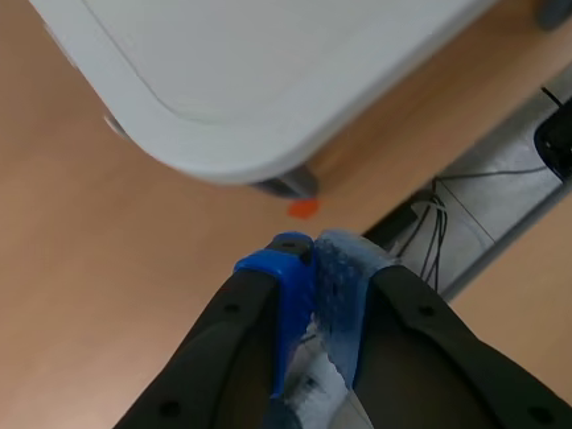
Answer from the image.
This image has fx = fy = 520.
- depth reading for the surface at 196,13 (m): 0.234
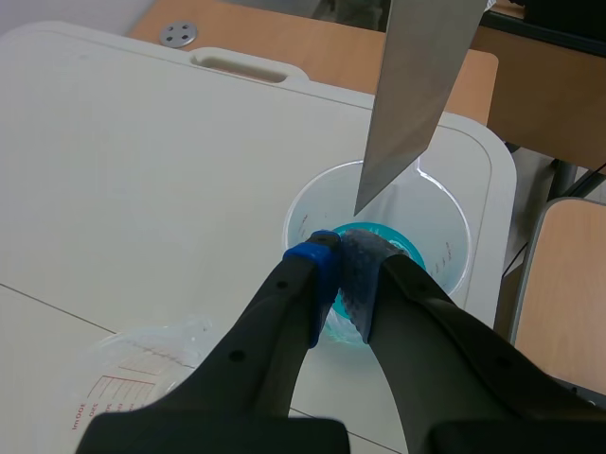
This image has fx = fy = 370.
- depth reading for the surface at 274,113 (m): 0.345
